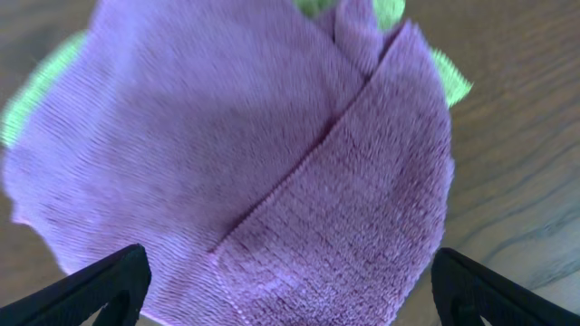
Cam-frame gripper up/down to face the cloth at (255, 154): up
distance from camera to the cloth at (255, 154): 6 inches
